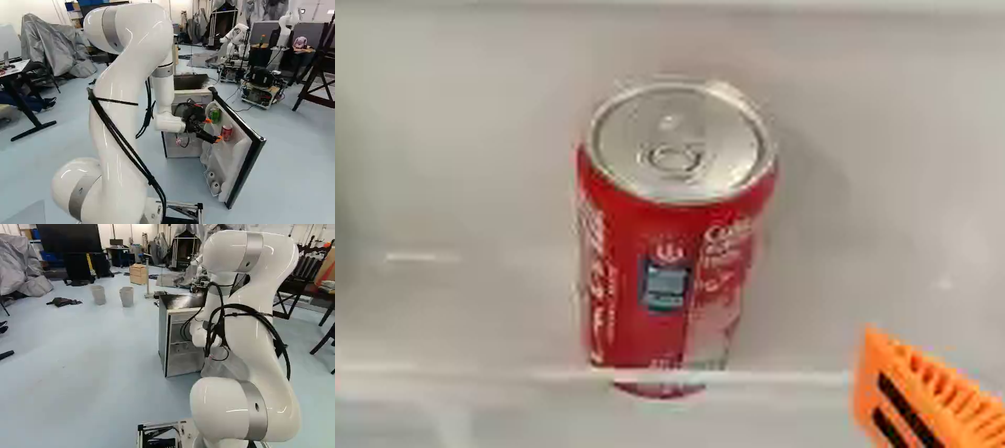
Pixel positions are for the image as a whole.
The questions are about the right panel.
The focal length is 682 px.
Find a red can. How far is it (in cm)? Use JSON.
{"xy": [675, 232], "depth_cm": 18.0}
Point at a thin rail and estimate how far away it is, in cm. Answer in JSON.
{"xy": [447, 375], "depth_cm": 22.5}
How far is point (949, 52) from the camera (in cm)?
20.6
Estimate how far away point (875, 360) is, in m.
0.176
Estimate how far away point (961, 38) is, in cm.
20.3
